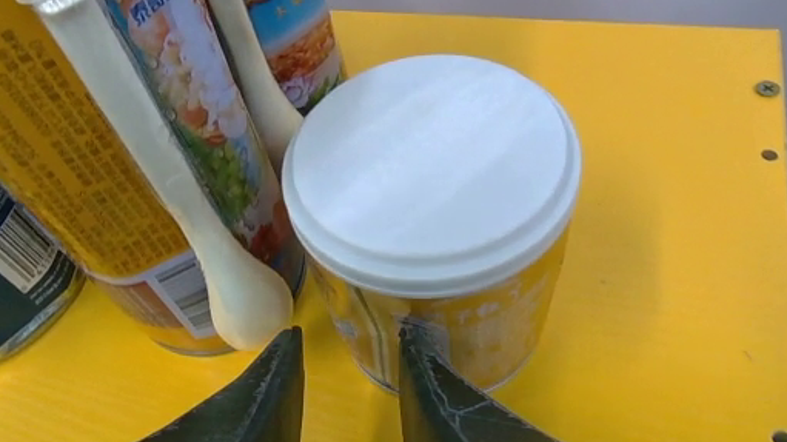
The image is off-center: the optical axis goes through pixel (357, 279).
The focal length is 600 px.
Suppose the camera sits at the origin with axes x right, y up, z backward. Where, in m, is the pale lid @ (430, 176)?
(0.016, 0.022, -0.128)
